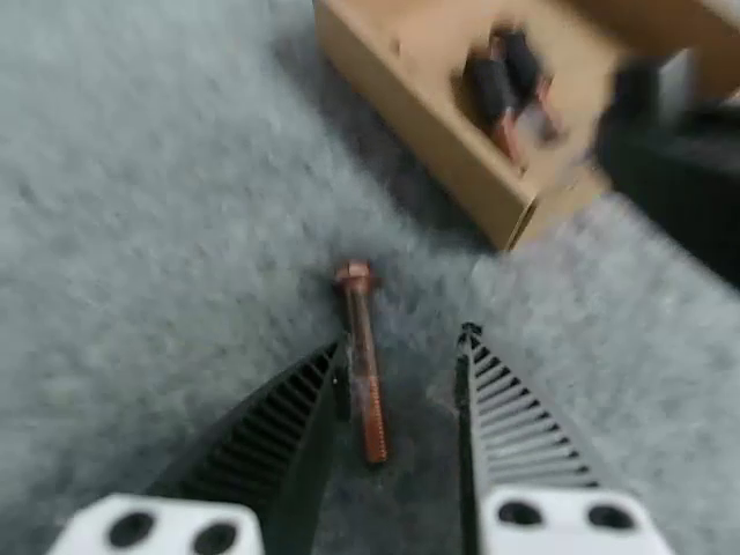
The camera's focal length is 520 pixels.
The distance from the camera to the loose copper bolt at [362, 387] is nineteen centimetres.
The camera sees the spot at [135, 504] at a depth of eight centimetres.
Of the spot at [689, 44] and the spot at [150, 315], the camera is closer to the spot at [150, 315].
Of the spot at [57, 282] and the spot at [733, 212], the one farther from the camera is the spot at [57, 282].
